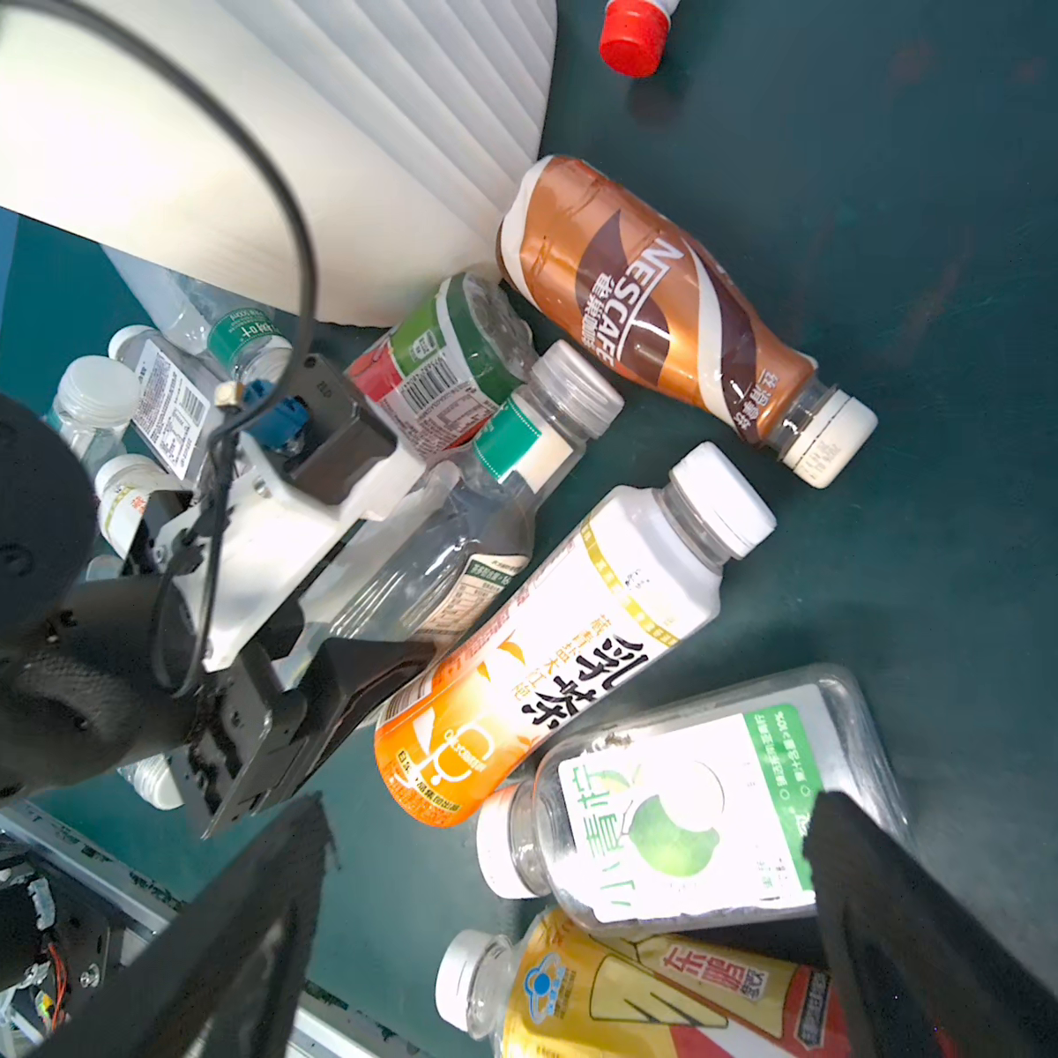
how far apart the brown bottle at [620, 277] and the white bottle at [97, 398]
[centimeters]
roughly 34.5 cm
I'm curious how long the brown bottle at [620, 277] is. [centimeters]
roughly 15.7 cm
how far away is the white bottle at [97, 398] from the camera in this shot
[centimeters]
roughly 37.1 cm
